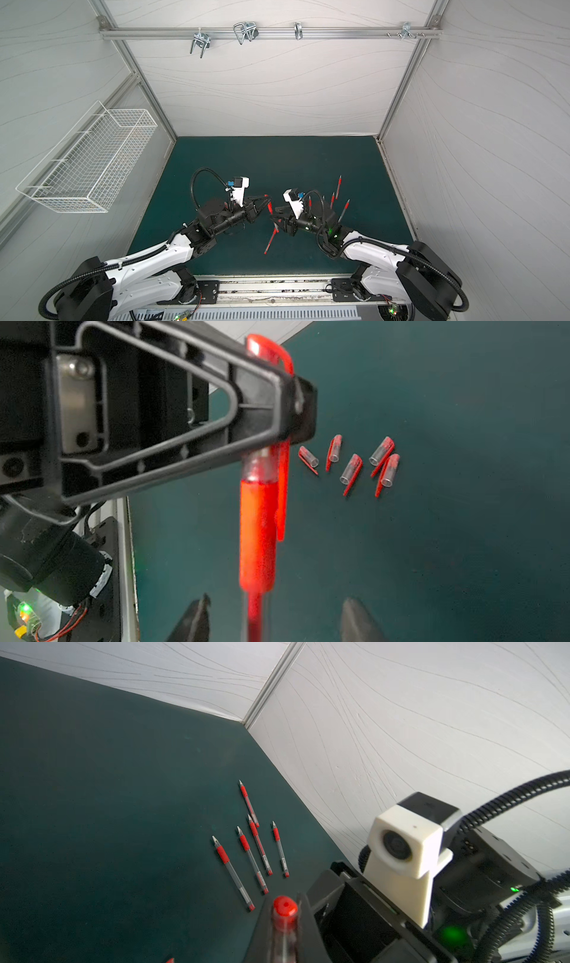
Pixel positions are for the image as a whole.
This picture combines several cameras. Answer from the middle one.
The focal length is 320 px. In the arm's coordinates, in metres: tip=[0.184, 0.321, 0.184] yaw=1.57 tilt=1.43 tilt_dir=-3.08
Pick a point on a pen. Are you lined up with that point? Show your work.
Pen: pixel (256, 523)
Spot straight below the gripper: (270, 618)
Gap right in the image ≈ 0.007 m (measured parallel to the ground, though from here the point appears left of the landing spot)
Gap up in the image ≈ 0.010 m
Image right, in the arm's axes = (cos(yaw), sin(yaw)) = (cos(1.57), sin(1.57)) = (0.001, 1.000)
Image up, in the arm's axes = (-sin(yaw), cos(yaw)) = (-1.000, 0.001)
Move = gap right * image right + gap up * image up = 0.007 * (0.001, 1.000) + 0.010 * (-1.000, 0.001) = (-0.010, 0.007) m
New position = tip + move = (0.184, 0.321) + (-0.010, 0.007) = (0.174, 0.328) m
Length of the move = sqrt((-0.010)^2 + 0.007^2) = 0.012 m
Lined up (within 0.02 m)? 0.012 < 0.02, so yes
